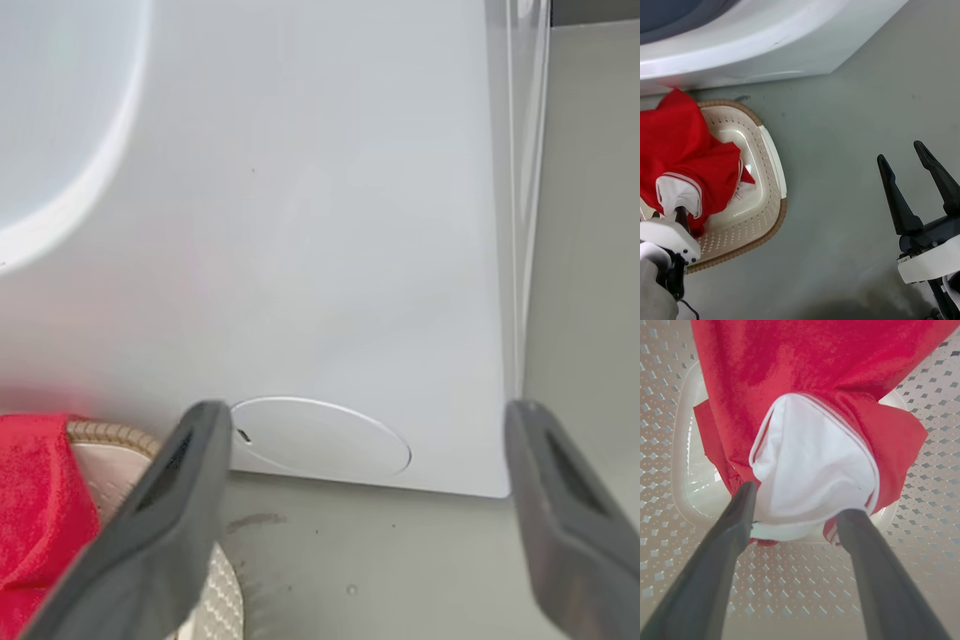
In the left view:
Query: How much distance separates the camera from the washing machine at pixel (x=305, y=165)?
Result: approx. 24.4 cm
Query: How much distance separates the camera from point (x=63, y=353)?
Result: approx. 39.3 cm
Query: How much distance separates the camera from point (x=356, y=173)?
Result: approx. 24.1 cm
Query: How much distance separates the camera from point (x=169, y=255)?
Result: approx. 30.0 cm
Query: How much distance separates the camera from point (x=598, y=108)?
Result: approx. 68.8 cm
Query: How much distance separates the camera from point (x=303, y=48)?
Result: approx. 20.8 cm
Query: How distant is the washing machine at pixel (x=305, y=165) from point (x=405, y=231)?
Result: approx. 4.4 cm
Query: Which of the two, point (x=395, y=601) or point (x=405, y=231), is further from the camera?
Result: point (x=395, y=601)
